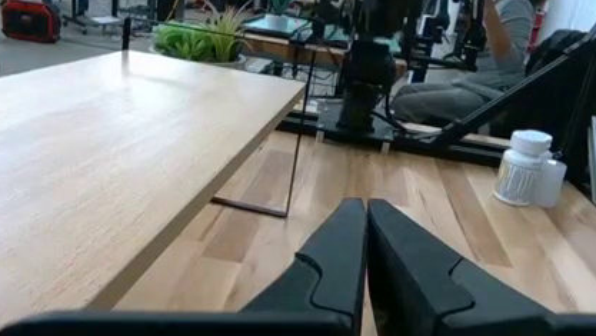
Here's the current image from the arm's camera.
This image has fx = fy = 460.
Measured from the camera, the closer of the table at (85, 137) and the surface at (197, 303) is the table at (85, 137).
Comparing the surface at (277, 95) with the surface at (22, 268), the nearer to the camera is the surface at (22, 268).
The depth at the surface at (483, 283) is 6.6 centimeters.
